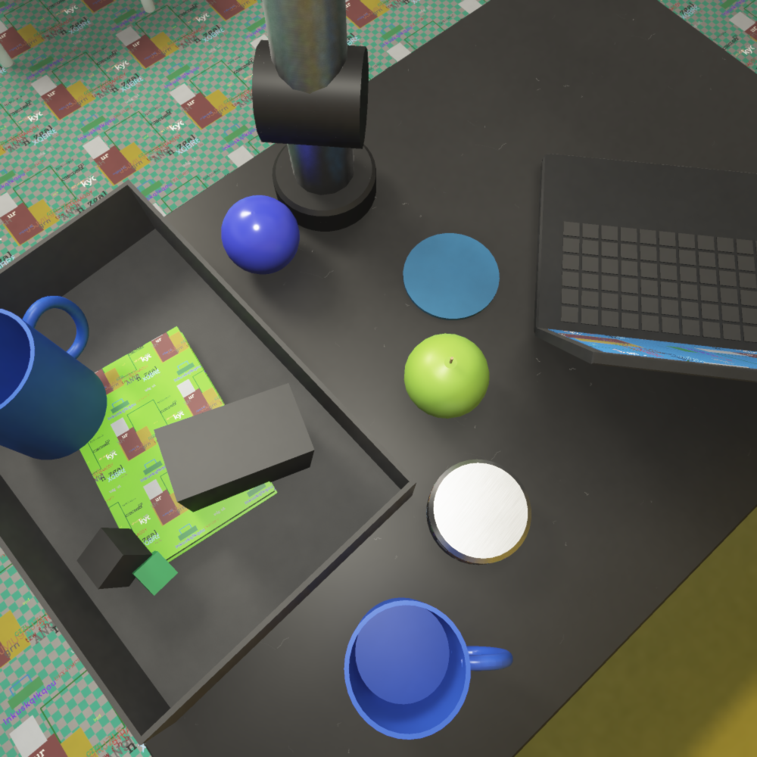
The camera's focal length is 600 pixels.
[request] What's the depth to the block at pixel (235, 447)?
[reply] Roughly 0.452 meters.
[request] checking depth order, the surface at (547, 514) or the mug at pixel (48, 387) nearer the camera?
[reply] the mug at pixel (48, 387)
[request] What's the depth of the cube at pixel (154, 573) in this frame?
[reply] 0.477 meters, roughly.
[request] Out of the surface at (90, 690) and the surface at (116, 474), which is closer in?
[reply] Going with the surface at (116, 474).
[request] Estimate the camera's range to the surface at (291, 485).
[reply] 0.535 meters or so.
